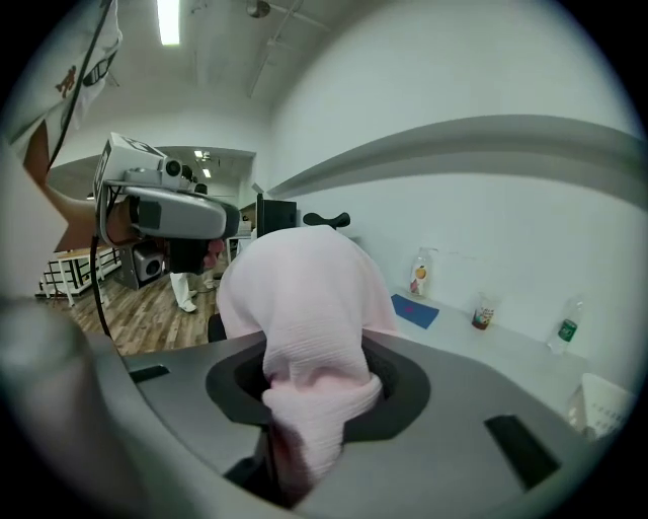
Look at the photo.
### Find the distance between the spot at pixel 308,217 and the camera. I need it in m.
1.061 metres

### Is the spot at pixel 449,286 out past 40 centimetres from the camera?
Yep

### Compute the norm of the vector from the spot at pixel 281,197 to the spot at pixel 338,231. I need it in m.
1.366 metres

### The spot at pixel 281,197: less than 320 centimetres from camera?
Yep

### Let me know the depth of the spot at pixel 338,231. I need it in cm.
115.6 centimetres

